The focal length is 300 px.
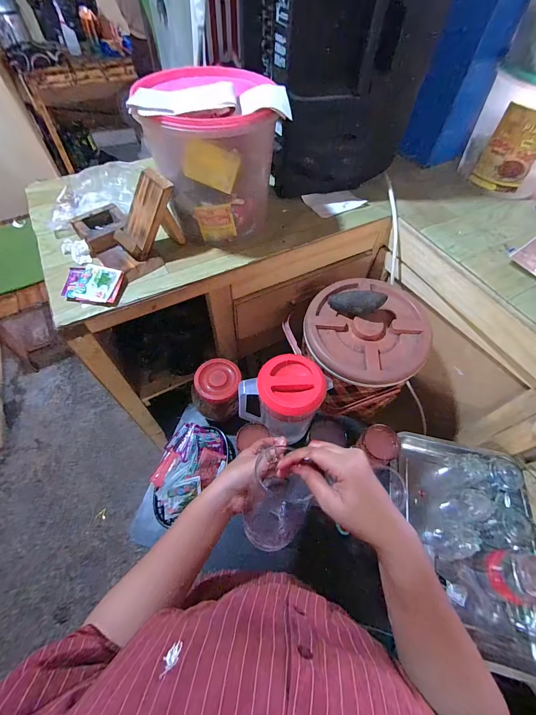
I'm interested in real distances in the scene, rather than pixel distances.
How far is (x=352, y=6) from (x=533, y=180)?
0.623 meters

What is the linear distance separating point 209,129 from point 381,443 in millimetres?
650

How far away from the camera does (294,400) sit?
1.799 ft

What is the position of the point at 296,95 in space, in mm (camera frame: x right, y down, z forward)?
(55, -517, 594)

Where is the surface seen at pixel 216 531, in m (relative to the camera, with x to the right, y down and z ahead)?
(-0.066, 0.221, 0.383)

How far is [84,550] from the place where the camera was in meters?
1.253

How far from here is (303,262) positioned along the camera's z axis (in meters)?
0.724

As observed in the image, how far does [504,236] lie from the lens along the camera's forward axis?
705mm

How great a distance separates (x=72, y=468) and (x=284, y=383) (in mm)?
1331

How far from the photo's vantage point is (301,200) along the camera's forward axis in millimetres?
775

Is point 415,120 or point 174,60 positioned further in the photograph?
point 174,60

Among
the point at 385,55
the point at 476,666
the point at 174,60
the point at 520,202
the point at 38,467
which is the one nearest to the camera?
the point at 476,666

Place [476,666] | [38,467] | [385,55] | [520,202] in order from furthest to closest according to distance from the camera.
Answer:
[38,467] → [520,202] → [385,55] → [476,666]

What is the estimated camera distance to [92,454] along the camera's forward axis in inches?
56.36

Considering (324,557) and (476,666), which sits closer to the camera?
(476,666)

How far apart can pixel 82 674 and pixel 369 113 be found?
0.912 meters

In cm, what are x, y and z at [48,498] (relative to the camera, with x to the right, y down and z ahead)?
(-97.2, 62.5, 133.5)

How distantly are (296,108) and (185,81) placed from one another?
21.6 cm

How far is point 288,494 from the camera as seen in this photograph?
1.318 feet

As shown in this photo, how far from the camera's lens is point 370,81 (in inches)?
22.56

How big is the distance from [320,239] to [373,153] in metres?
0.222

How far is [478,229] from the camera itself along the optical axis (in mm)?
725
